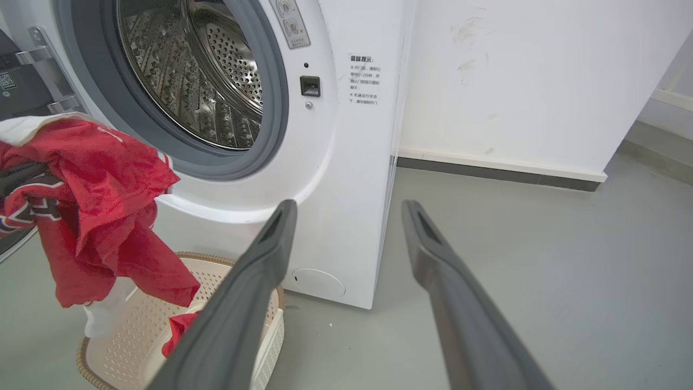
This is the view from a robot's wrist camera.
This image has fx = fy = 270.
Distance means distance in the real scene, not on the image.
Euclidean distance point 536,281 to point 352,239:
52.0 cm
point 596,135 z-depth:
76.7 cm
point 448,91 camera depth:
81.4 cm
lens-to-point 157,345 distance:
52.8 cm
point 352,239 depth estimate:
42.8 cm
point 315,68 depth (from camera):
29.0 cm
